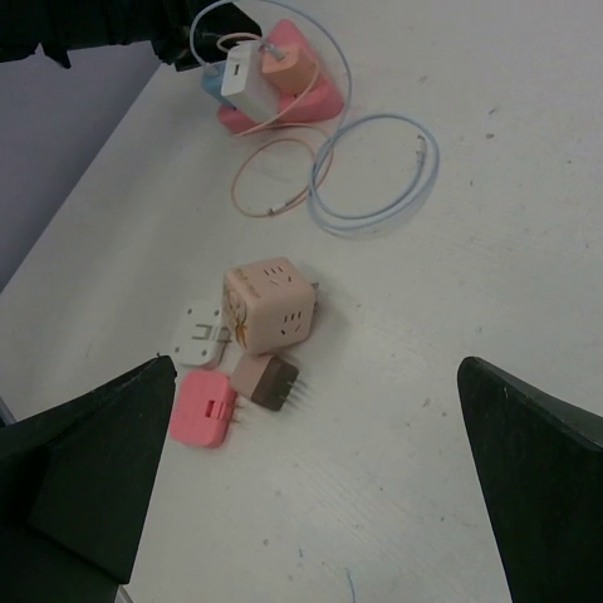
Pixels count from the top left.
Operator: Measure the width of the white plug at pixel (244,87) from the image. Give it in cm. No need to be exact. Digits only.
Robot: 4
